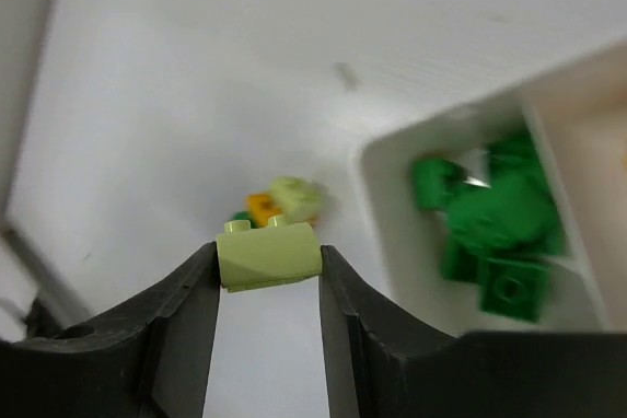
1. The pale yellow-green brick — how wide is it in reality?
1.9 cm
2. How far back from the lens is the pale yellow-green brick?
13.0 cm
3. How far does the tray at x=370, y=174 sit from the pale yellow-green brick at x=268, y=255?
14.8 cm
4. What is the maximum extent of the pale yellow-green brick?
3.1 cm
